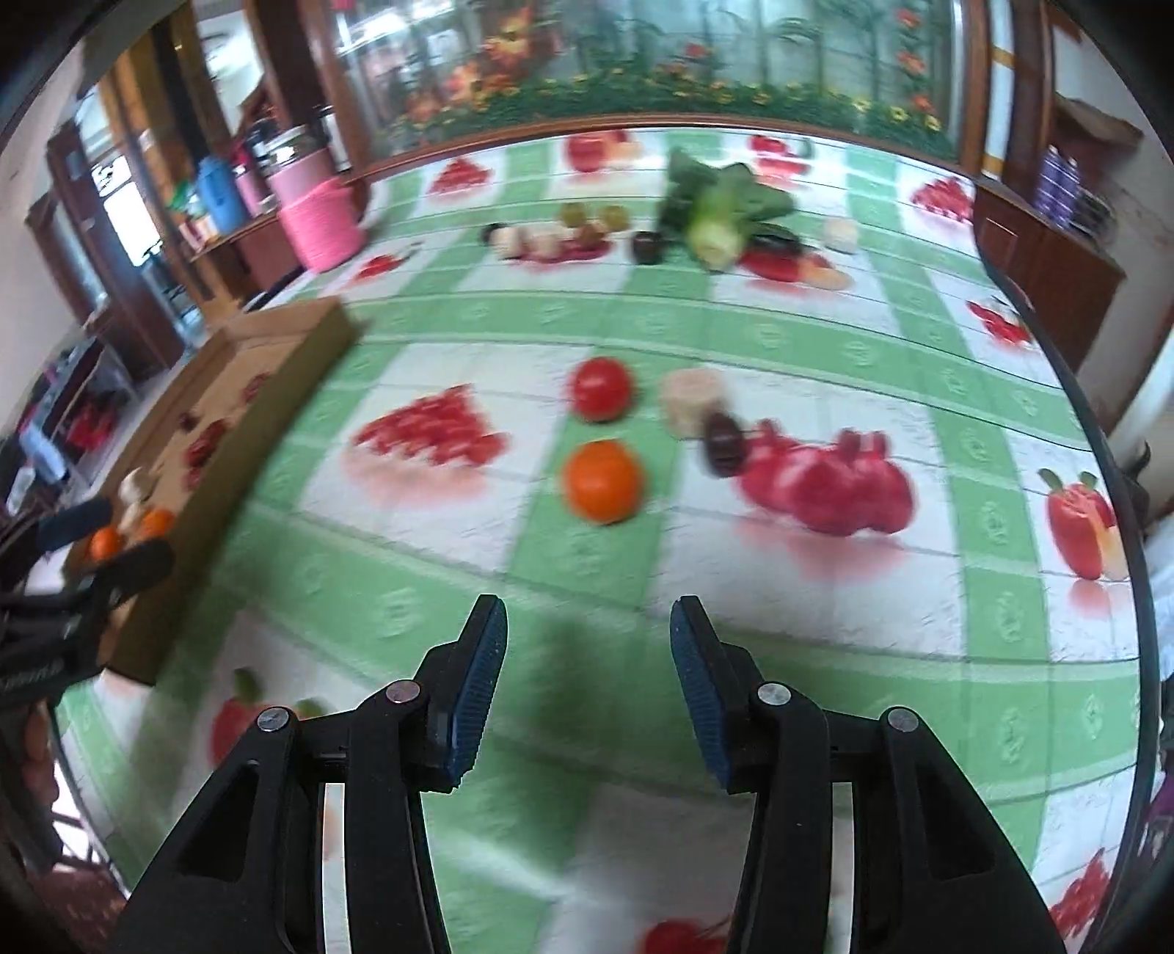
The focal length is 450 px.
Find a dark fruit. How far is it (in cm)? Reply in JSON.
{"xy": [723, 445], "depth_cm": 17.2}
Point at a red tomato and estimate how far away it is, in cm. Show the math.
Location: (600, 390)
Edges: (567, 399), (636, 381)
Size in the image = √((636 - 567)² + (399 - 381)²) = 71 px
True size ≈ 3.2 cm
Depth = focal length · true size / size in the image = 450 · 3.2 / 71 = 20.3 cm
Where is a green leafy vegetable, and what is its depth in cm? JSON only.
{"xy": [716, 210], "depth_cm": 26.7}
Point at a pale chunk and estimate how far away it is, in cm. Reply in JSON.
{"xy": [690, 401], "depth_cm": 18.2}
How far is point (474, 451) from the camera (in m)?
0.212
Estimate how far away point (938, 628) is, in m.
0.130
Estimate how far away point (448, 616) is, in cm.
16.5
